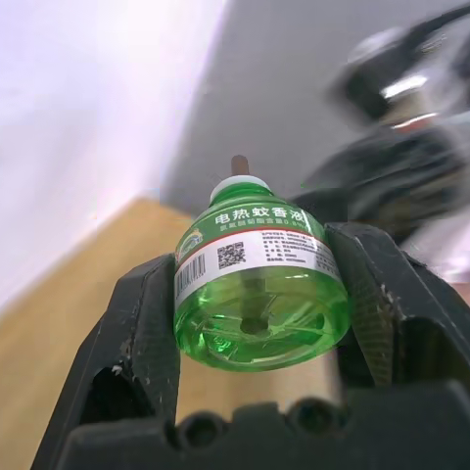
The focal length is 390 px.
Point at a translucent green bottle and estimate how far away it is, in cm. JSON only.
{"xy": [262, 304], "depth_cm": 8.4}
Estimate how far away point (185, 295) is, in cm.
8.5
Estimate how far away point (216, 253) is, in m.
0.085
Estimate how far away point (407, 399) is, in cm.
5.5
